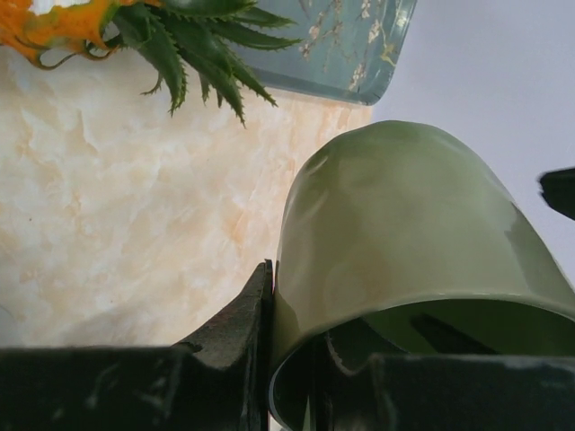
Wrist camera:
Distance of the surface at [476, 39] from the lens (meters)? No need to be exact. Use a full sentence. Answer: The distance between the lens and the surface at [476, 39] is 0.45 m.
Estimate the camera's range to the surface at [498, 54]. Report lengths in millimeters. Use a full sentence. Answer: The range from the camera to the surface at [498, 54] is 443 mm.
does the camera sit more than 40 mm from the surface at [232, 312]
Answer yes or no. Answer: Yes.
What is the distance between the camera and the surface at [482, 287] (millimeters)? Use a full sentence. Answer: The surface at [482, 287] is at a depth of 79 mm.
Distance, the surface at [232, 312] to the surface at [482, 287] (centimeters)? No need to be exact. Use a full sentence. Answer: The distance from the surface at [232, 312] to the surface at [482, 287] is 6 cm.
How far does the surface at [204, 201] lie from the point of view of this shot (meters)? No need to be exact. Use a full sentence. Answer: Along the camera's viewing axis, the surface at [204, 201] is 0.33 m out.
